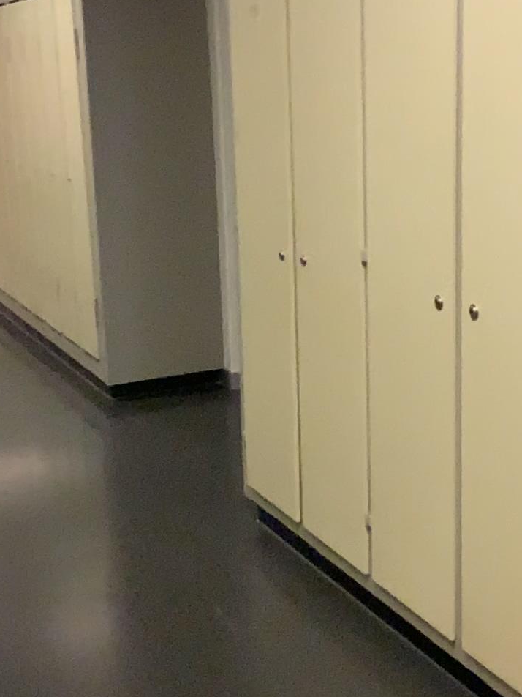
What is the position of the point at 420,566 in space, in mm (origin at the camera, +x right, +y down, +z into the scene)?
(378, 516, 2754)

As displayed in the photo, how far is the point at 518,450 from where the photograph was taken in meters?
2.30

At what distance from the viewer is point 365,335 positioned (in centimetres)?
284

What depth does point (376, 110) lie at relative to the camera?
265 cm

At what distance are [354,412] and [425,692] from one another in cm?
70

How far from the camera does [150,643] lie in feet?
9.83

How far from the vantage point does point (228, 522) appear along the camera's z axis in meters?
3.77

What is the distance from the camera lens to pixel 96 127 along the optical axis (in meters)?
4.89

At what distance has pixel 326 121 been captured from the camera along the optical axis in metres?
2.89

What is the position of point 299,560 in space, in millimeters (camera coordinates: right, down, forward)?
(115, 628, 3466)

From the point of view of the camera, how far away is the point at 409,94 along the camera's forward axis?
8.24ft

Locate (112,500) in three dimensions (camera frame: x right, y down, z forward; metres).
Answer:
(-0.49, 0.51, 3.98)

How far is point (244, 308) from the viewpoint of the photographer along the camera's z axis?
11.1 ft
